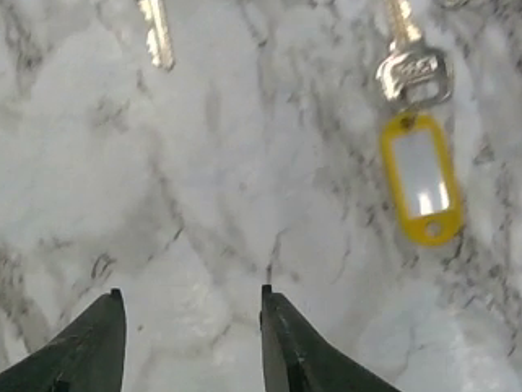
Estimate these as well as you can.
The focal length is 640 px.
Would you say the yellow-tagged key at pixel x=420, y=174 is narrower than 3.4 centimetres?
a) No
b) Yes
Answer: b)
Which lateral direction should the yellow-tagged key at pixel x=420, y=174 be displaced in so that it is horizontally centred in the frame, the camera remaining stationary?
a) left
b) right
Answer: a)
